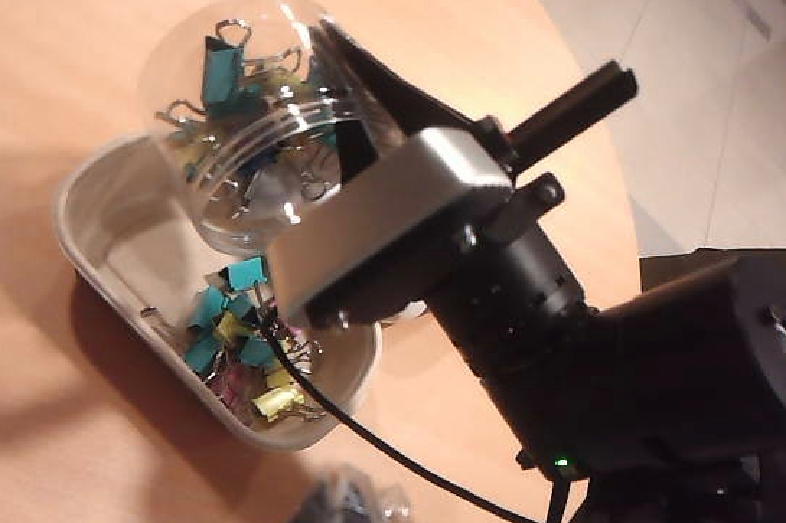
Prompt: Approach-axis distance from fingertips to the paper tray at <101, 188>, please.
Response: ~25.0 cm

Prompt: How far left or right of the fingertips is the paper tray at <101, 188>?
Response: 14.8 cm to the left

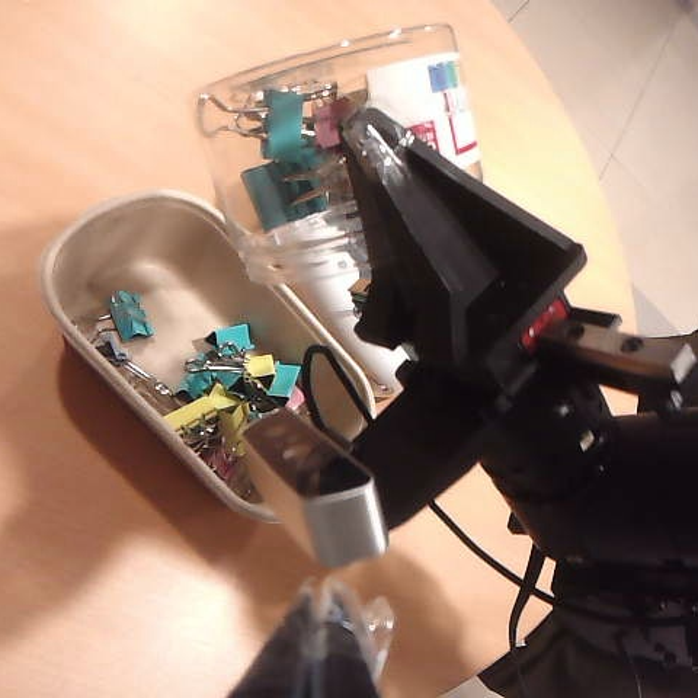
Prompt: Approach-axis distance from fingertips to the paper tray at <77, 246>, please.
Response: ~24.4 cm

Prompt: How far left or right of the fingertips is the paper tray at <77, 246>?
Response: 14.1 cm to the left

